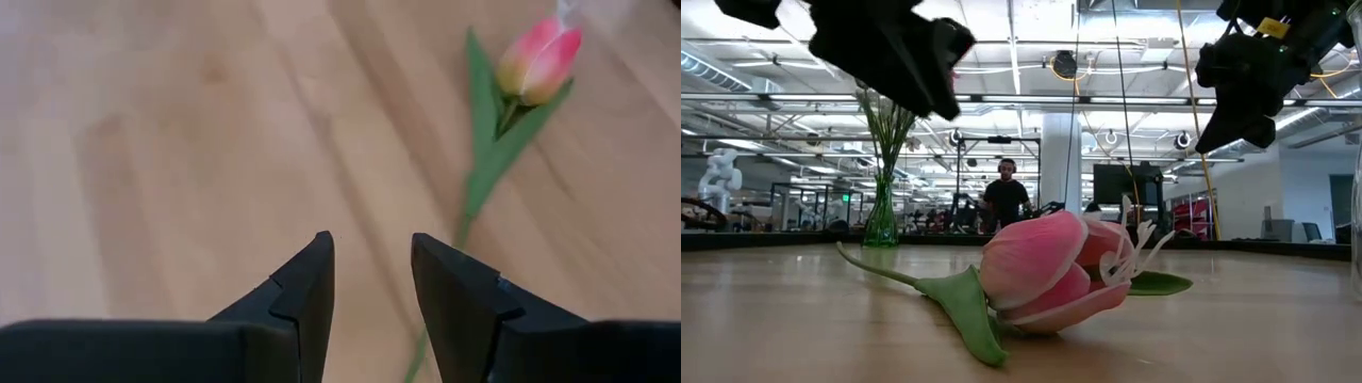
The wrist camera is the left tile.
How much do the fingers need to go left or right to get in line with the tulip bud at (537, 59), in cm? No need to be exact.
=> Around 9 centimeters right.
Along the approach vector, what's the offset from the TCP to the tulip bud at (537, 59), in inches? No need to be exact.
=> 4 inches ahead.
